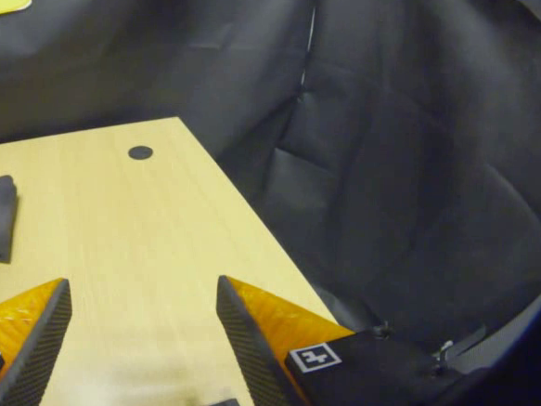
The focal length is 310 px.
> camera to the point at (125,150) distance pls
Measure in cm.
It's roughly 57.8cm from the lens.
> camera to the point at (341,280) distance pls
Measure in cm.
It's roughly 106.5cm from the lens.
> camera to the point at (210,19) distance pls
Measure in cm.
It's roughly 55.5cm from the lens.
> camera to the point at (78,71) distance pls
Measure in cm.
It's roughly 47.8cm from the lens.
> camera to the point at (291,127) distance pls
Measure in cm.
It's roughly 90.2cm from the lens.
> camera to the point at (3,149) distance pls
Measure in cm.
It's roughly 47.3cm from the lens.
